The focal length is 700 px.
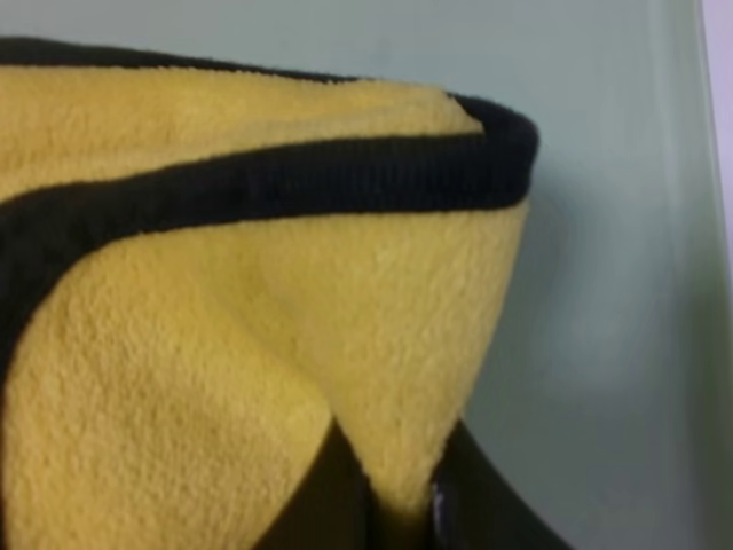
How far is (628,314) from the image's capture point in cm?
21.4

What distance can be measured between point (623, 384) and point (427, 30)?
4.72 inches

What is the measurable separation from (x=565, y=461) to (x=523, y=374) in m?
0.030

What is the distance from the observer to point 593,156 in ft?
0.689

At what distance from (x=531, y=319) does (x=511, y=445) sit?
37mm

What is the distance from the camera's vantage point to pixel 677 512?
0.219m

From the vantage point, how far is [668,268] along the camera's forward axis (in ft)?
0.710

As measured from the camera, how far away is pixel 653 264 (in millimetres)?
215

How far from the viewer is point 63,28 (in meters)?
0.174

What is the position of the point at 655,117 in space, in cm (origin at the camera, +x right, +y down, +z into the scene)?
(8.7, -4.8, 21.5)

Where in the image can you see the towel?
(228, 288)

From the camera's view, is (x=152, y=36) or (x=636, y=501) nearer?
(x=152, y=36)

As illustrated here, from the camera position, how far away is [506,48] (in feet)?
0.664

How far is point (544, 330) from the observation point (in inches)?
8.16

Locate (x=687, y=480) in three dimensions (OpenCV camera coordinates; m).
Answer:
(0.099, 0.064, 0.220)

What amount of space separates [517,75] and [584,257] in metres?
0.057

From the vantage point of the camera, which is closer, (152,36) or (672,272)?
(152,36)
